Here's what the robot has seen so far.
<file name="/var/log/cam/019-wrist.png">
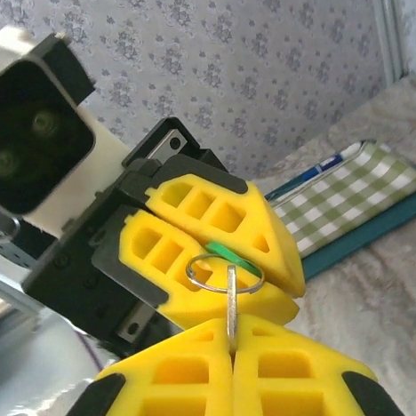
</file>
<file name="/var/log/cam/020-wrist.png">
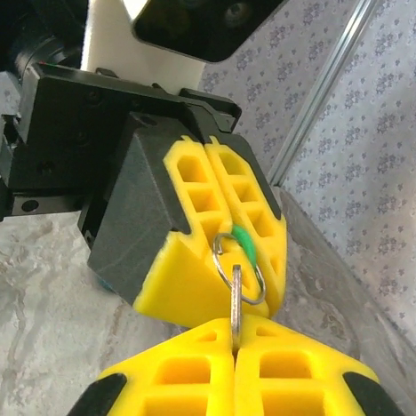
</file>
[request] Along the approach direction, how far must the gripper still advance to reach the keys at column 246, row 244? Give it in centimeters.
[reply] around 2.5 centimeters
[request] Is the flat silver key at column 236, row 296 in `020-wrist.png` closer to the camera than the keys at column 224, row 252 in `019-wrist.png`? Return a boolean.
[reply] true
